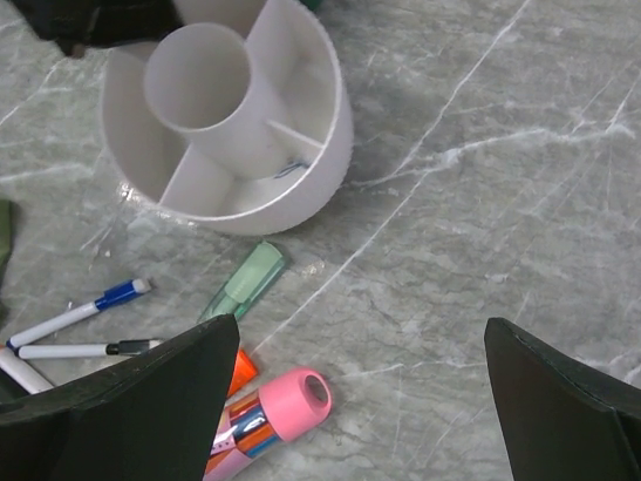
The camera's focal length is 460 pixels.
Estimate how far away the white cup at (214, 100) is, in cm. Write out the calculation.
Physical size ≈ 10.6 cm
Edge pixels: (170, 34), (265, 176)
Size in pixels = √((265 − 170)² + (176 − 34)²) = 171 px
Distance = focal length × physical size ÷ size in pixels = 460 × 10.6 ÷ 171 = 28.5 cm
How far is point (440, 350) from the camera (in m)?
0.348
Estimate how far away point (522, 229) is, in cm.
36.1
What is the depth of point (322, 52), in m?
0.303
